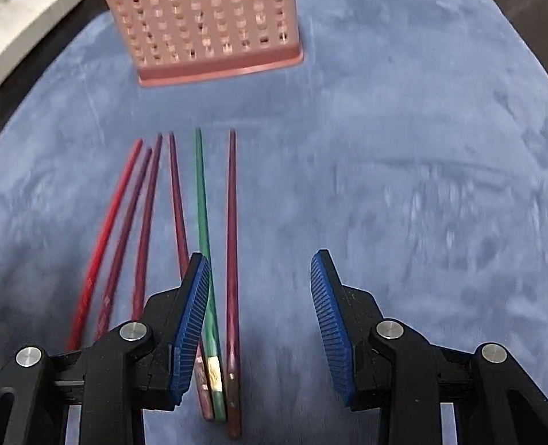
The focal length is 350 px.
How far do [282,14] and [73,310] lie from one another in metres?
0.316

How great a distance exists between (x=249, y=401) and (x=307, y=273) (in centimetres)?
9.0

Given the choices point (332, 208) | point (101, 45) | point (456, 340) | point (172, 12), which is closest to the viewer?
point (456, 340)

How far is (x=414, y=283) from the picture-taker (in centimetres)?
21.6

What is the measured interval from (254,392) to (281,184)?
0.495ft

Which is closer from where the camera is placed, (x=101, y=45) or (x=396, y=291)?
(x=396, y=291)

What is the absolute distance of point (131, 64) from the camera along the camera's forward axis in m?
0.392

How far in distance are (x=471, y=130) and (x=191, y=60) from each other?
28.1 centimetres

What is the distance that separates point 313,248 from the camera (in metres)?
0.240

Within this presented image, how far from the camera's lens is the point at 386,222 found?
0.791 ft

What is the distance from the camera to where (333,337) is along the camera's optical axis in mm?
91

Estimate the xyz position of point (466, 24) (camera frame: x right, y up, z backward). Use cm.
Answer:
(25.6, 24.5, -36.0)

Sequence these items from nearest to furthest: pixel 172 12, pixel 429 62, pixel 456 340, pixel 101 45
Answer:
1. pixel 456 340
2. pixel 172 12
3. pixel 429 62
4. pixel 101 45

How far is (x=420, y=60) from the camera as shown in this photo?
328mm

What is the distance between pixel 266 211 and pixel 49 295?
188 millimetres

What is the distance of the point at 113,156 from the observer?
1.013 ft

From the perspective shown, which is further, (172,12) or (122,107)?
(122,107)

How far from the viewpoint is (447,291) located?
20.9 centimetres

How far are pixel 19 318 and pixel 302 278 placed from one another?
0.231 metres

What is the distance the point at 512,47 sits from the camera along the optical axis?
1.084 feet

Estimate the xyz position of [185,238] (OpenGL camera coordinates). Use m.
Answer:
(-0.064, -0.012, -0.255)

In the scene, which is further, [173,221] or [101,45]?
[101,45]

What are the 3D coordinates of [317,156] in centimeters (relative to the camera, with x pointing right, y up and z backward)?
(3.5, 5.2, -27.9)
